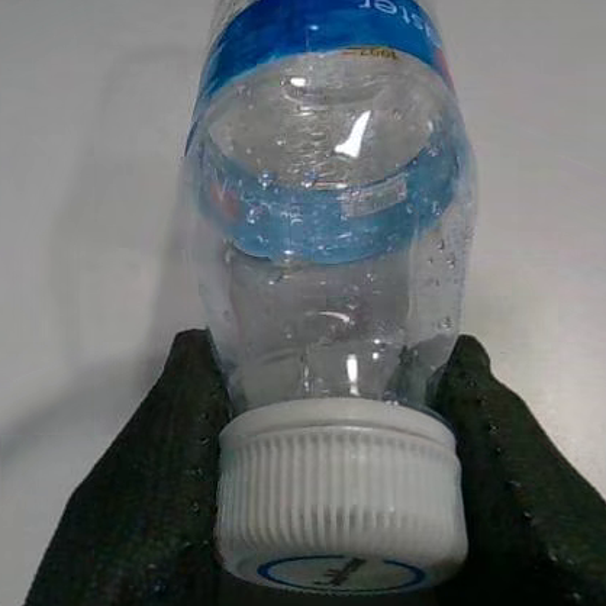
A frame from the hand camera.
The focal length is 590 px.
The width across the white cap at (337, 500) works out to 3 centimeters.
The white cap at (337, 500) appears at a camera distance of 6 centimeters.
